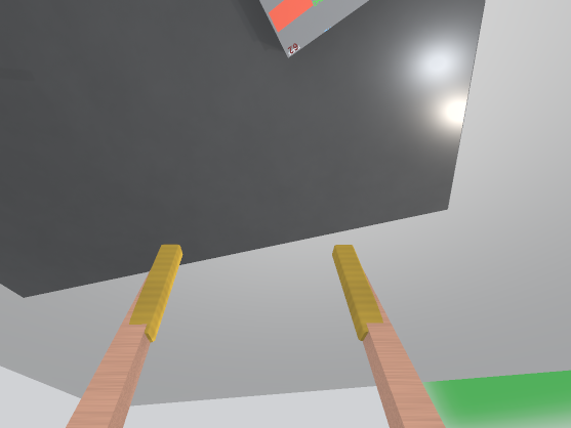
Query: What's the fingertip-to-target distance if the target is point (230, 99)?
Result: I estimate 25.4 cm.
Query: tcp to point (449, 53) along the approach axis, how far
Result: That'd be 24.5 cm.
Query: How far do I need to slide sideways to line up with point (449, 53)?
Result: 21.4 cm to the right, approximately.
